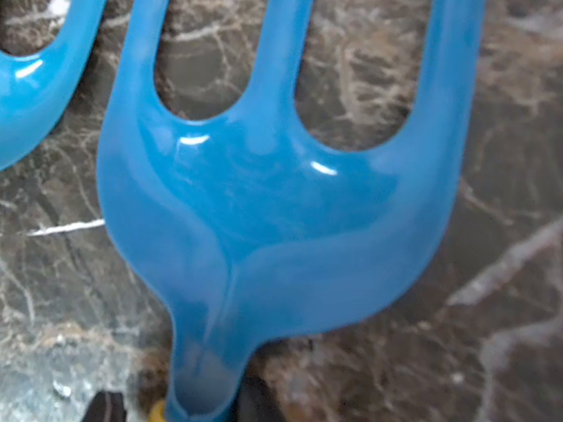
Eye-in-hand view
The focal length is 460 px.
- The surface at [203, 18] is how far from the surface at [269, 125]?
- Roughly 1.2 inches
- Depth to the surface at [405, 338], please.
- Roughly 4.1 inches
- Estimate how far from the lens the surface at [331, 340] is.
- Roughly 4.1 inches
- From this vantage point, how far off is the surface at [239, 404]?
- Roughly 3.7 inches
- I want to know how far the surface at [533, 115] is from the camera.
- Roughly 4.1 inches
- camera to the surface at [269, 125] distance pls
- Roughly 3.8 inches
